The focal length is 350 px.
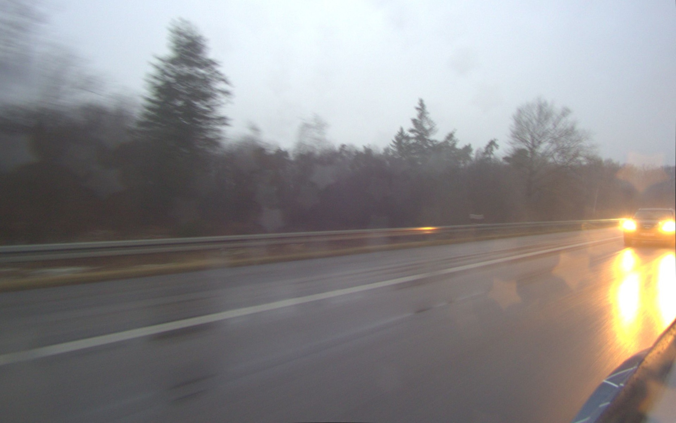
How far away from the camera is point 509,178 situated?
167 ft

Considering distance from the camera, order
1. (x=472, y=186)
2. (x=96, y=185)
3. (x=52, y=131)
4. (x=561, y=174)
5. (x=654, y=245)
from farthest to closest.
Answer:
(x=472, y=186) > (x=561, y=174) > (x=96, y=185) > (x=52, y=131) > (x=654, y=245)

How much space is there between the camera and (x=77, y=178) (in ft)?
80.7

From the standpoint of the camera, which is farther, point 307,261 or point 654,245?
point 654,245

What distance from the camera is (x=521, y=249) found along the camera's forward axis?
43.2 ft

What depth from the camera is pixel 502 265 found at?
9.40 m

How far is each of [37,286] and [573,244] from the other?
733 inches

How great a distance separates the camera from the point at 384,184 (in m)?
30.5

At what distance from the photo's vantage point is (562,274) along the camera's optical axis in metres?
8.19

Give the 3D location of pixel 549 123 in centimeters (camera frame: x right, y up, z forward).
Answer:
(2847, 1063, 4617)

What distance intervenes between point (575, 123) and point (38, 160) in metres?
58.6

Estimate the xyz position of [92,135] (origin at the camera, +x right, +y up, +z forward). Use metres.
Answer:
(-18.24, 5.26, 26.48)

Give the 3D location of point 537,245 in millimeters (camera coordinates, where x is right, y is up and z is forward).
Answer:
(8743, -1542, 14949)

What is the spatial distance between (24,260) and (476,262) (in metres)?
10.5

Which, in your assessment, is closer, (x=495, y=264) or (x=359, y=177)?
(x=495, y=264)

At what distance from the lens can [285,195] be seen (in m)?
31.5

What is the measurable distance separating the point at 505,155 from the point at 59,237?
55073 millimetres

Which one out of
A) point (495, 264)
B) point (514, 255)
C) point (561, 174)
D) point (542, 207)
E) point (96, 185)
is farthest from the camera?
point (542, 207)

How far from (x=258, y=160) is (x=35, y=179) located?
80.1ft

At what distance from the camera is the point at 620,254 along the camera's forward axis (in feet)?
39.0

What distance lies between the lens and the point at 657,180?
51.1 ft

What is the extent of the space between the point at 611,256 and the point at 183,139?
49.5 meters

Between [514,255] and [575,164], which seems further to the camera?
[575,164]
